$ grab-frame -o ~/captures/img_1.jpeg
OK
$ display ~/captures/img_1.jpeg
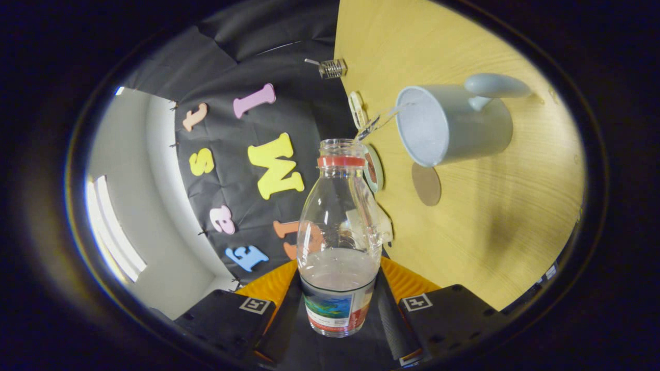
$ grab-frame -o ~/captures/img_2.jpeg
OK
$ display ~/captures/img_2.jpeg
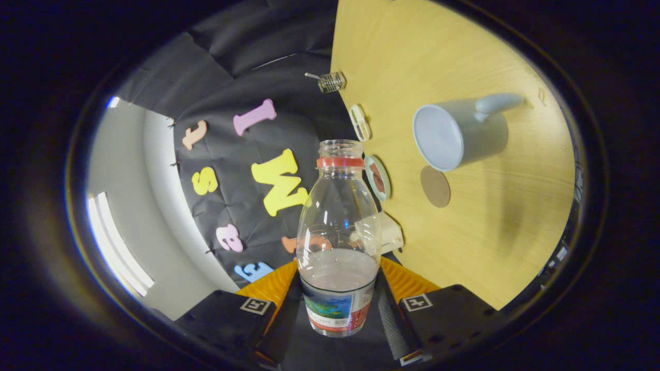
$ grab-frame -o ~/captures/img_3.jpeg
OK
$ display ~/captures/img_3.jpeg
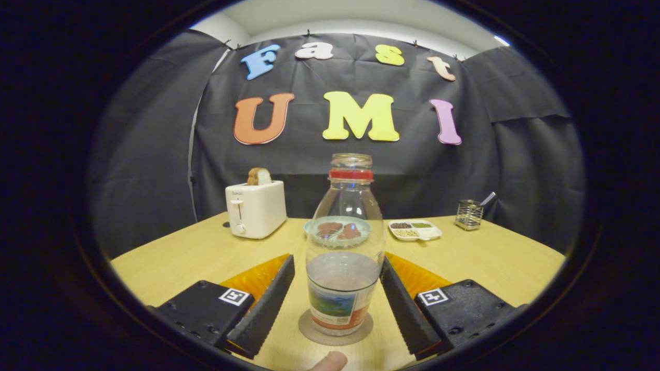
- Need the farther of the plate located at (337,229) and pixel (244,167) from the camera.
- pixel (244,167)
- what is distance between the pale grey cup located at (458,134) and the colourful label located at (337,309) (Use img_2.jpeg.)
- roughly 18.3 cm
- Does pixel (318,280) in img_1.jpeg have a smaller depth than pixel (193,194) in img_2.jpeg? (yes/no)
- yes
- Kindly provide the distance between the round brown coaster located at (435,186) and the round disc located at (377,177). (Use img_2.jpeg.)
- roughly 33.2 cm
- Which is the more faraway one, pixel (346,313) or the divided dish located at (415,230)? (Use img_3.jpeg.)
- the divided dish located at (415,230)
